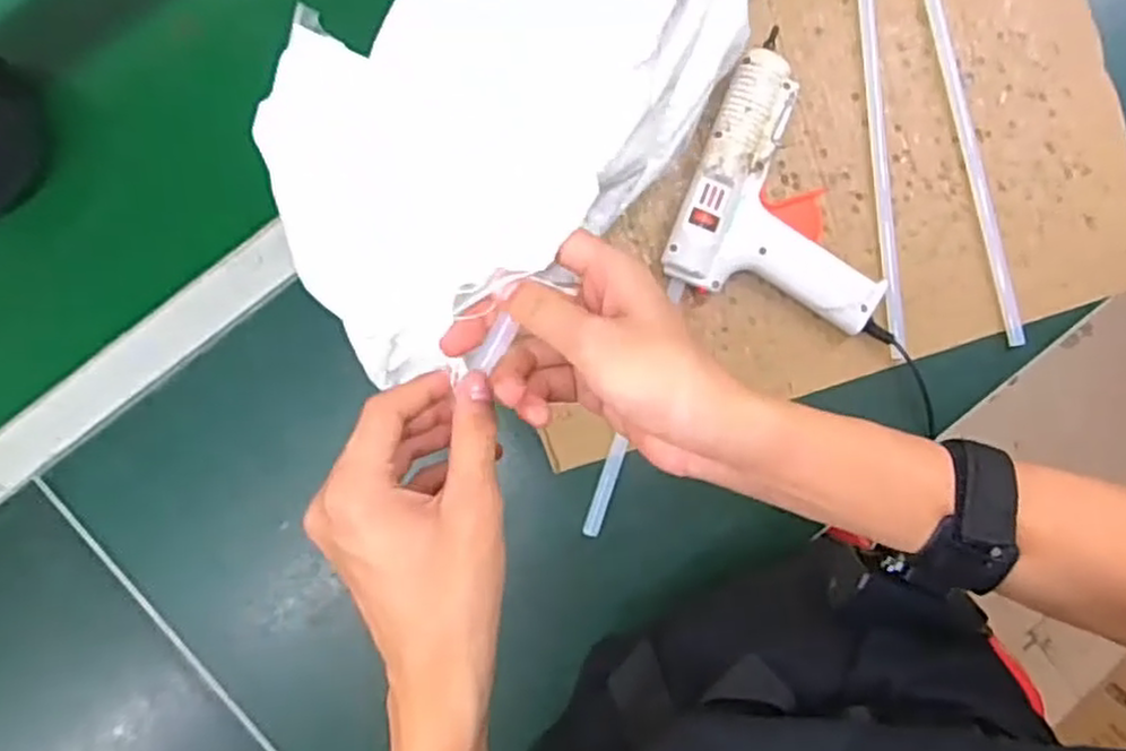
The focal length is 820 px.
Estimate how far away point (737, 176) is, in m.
0.585
